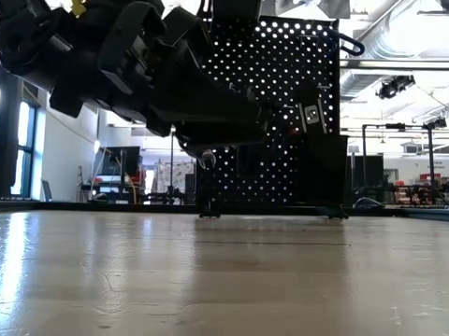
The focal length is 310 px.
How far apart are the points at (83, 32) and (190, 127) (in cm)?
14.8
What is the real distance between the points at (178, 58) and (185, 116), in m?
0.043
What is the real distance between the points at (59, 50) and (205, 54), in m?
0.151
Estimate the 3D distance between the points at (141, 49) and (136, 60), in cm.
1.0
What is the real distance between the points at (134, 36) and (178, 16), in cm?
10.2
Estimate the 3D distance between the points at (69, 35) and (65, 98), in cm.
6.3
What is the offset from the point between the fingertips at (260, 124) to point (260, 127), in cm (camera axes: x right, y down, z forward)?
0.3, 0.0, 2.1
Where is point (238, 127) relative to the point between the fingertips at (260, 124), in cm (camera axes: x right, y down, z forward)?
-1.6, -0.2, 2.9
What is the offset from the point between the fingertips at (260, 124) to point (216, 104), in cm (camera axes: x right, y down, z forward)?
-3.6, -1.3, -2.0
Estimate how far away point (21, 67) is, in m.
0.304
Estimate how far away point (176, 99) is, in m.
0.231
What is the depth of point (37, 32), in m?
0.291
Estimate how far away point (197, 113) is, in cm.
22.9
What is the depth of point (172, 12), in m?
0.280
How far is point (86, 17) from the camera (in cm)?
30.4
